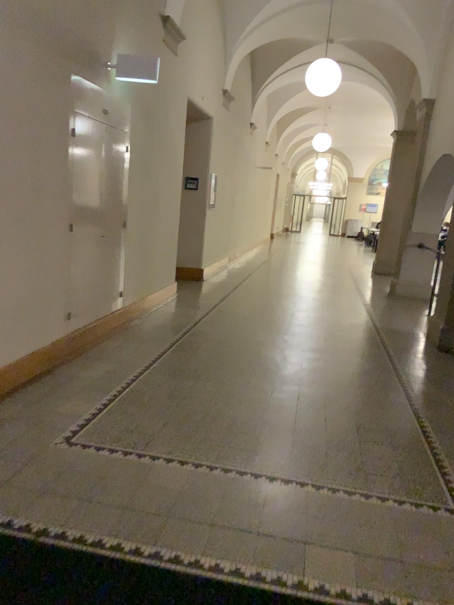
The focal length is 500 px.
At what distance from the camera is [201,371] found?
4039 millimetres

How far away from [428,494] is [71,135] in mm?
3341

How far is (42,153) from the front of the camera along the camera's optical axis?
3383 mm

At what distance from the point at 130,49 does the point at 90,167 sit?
133 cm

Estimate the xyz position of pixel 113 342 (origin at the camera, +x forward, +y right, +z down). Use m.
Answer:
(4.63, -1.04, 0.43)

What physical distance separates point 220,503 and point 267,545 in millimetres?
330

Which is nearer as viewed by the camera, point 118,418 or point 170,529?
point 170,529

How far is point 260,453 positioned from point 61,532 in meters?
1.16

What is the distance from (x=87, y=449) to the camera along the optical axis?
8.83 feet

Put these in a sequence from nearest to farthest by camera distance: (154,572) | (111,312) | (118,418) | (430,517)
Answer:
(154,572)
(430,517)
(118,418)
(111,312)

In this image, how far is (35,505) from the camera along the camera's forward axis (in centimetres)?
218

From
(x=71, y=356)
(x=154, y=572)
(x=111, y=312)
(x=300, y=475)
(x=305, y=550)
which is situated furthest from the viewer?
(x=111, y=312)

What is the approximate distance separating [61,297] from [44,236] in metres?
0.56

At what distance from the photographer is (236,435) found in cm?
300

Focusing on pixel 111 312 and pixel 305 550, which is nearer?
pixel 305 550

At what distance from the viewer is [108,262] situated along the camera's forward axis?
4730 millimetres

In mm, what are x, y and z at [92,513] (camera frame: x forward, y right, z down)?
(2162, -578, 936)

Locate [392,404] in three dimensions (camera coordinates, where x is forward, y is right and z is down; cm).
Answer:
(371, 123, 80)

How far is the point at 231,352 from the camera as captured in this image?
4586 mm

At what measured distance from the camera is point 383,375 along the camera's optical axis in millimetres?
4363

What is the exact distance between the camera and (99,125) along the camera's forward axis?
422 centimetres

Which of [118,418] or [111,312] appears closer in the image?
[118,418]

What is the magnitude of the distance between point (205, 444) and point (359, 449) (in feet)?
2.99
